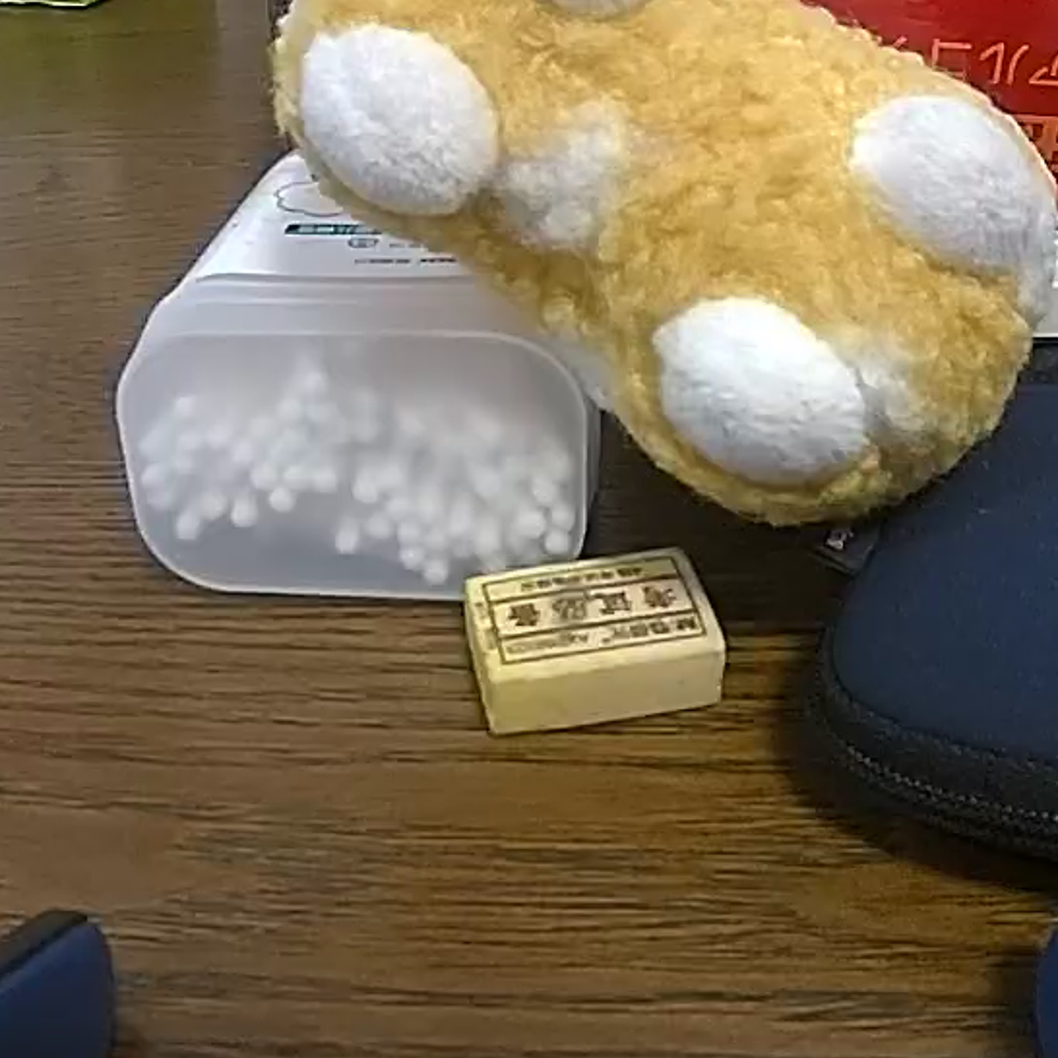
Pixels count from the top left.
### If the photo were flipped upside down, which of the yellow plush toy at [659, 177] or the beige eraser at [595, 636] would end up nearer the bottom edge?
the yellow plush toy

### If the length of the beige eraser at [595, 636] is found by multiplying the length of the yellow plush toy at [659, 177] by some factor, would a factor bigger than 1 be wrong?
yes

